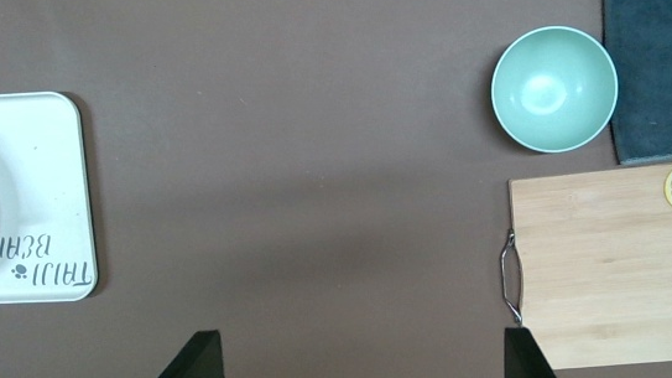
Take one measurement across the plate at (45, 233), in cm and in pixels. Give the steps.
Real size ≈ 26.7 cm
Opposite edges: (47, 92), (47, 301)
Size in the image = 301 − 92 = 209 px
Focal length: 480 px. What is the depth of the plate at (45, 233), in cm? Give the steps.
Depth = focal length × real size / size in the image = 480 × 26.7 / 209 = 61.3 cm
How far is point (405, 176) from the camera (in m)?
0.57
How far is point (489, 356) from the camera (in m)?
0.59
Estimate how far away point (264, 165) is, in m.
0.58
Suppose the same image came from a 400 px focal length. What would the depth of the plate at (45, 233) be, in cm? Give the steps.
Depth = focal length × real size / size in the image = 400 × 26.7 / 209 = 51.1 cm
